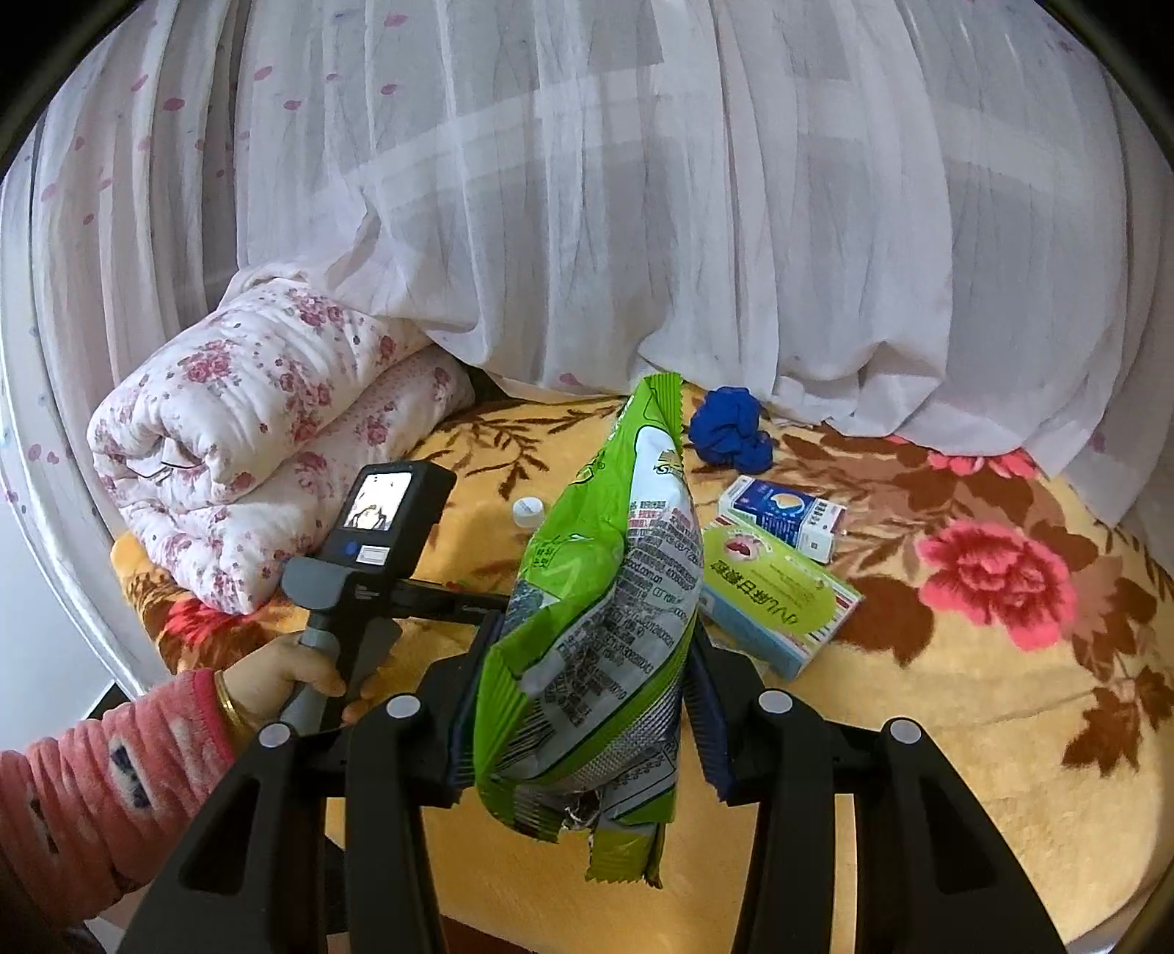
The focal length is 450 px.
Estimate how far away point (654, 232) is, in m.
0.490
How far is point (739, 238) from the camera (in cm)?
43.3
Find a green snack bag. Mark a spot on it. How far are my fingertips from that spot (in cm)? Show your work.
Where the fingertips would meet: at (595, 632), depth ≈ 12.9 cm
Green snack bag: at (577, 730), depth ≈ 8.8 cm
Forward = object depth − fingertip depth = 8.8 − 12.9 = -4.1 cm
Right of the fingertips ≈ -0.4 cm
Down from the fingertips ≈ 1.1 cm
Distance = √(forward² + right² + down²) = √((-4.1)² + (-0.4)² + 1.1²) = 4.3 cm
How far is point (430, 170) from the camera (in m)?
0.453
